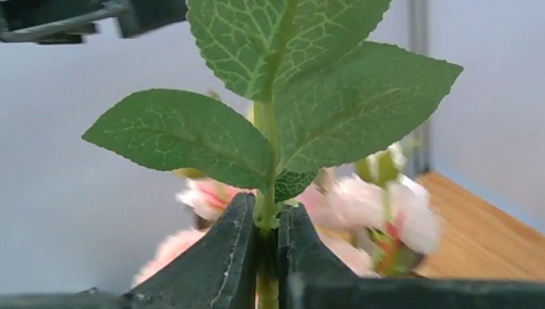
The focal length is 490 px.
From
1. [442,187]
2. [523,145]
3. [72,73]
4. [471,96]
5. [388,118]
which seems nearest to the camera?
[388,118]

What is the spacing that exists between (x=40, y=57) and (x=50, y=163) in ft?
0.555

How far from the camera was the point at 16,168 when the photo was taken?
0.777 m

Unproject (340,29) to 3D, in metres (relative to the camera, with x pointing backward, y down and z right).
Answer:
(-0.121, -0.031, 0.017)

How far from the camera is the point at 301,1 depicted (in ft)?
0.385

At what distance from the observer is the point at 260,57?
0.121 metres

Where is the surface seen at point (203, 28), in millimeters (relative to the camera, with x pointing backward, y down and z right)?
(-119, -31, -17)

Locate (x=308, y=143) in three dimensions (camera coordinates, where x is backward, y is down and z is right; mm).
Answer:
(-119, -3, 9)

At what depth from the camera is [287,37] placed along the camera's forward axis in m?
0.120

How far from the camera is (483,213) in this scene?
2.973ft

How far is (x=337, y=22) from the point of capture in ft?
0.395

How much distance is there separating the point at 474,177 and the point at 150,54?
0.656m

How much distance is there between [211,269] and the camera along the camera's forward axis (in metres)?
0.089

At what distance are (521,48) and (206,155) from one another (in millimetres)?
783

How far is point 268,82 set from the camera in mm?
122

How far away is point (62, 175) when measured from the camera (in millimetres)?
810

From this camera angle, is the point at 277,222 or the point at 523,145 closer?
the point at 277,222

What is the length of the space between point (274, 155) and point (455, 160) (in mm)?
961

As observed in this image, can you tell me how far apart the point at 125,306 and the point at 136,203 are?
2.866 ft

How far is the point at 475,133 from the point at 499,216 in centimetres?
16.1

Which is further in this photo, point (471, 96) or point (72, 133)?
point (471, 96)

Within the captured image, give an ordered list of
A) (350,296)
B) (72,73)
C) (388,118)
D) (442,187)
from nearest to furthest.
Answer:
(350,296), (388,118), (72,73), (442,187)

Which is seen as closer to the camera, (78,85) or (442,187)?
(78,85)
